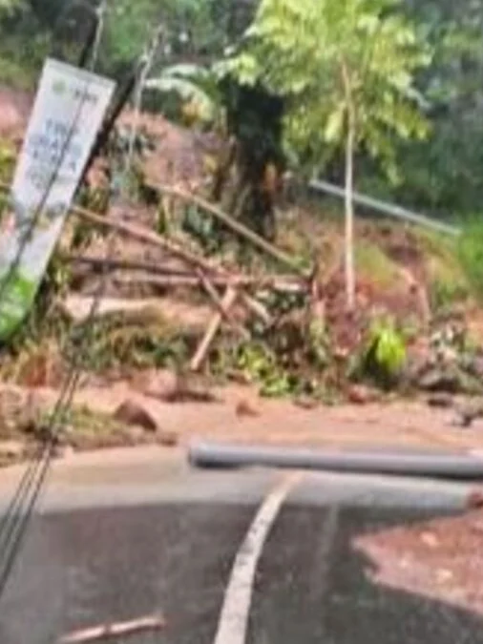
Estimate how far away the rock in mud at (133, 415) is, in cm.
869.5
